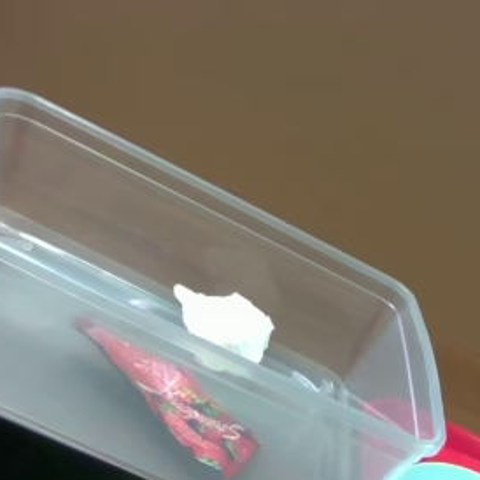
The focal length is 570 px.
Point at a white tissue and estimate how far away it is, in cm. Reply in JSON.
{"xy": [225, 321], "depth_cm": 37.6}
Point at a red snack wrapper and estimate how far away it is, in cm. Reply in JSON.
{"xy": [221, 444], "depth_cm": 27.8}
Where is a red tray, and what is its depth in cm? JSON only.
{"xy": [470, 452], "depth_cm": 46.7}
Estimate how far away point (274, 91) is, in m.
0.55
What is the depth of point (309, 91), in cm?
54.7
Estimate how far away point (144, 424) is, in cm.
27.9
